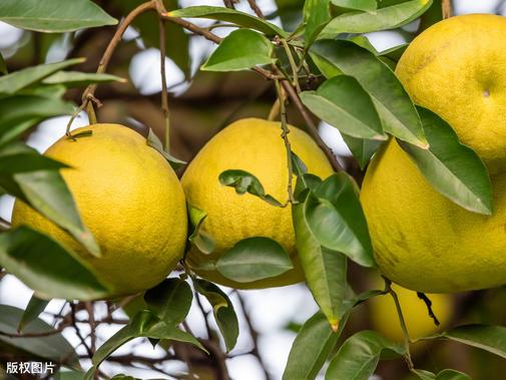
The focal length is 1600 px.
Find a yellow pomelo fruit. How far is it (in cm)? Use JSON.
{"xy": [455, 231], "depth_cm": 125.9}
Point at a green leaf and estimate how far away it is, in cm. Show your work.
Position in the image: (321, 267)
Endpoints: (302, 194), (338, 327)
Size in pixels = √((338 − 302)² + (327 − 194)²) = 138 px
Actual size ≈ 10.2 cm
Distance = focal length × actual size / size in pixels = 1600 × 10.2 / 138 = 118.3 cm
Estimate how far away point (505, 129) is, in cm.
120.4
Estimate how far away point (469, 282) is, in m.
1.294
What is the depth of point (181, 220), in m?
1.295
